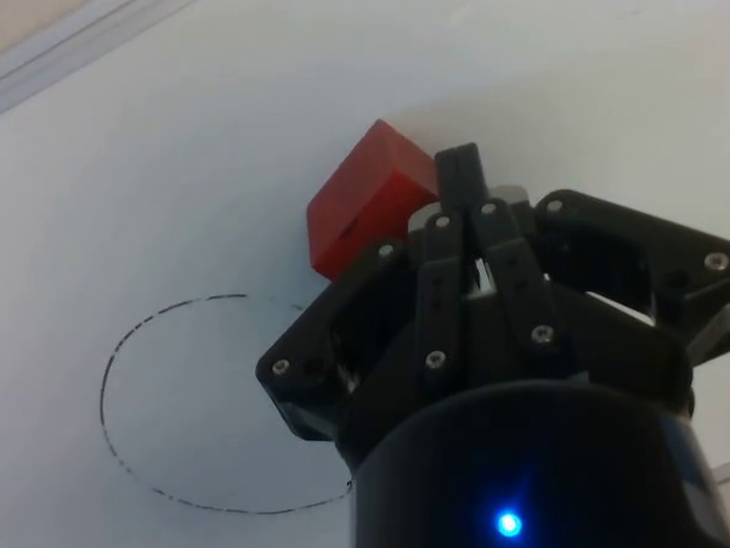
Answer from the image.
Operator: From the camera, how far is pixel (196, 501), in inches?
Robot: I'd say 15.3 in.
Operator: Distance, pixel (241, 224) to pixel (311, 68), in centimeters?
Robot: approx 6.9 cm
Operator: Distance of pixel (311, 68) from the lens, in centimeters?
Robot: Close to 27.2 cm.
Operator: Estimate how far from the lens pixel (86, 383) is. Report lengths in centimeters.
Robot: It's roughly 34.0 cm from the lens.
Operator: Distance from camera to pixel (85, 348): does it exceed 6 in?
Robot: yes
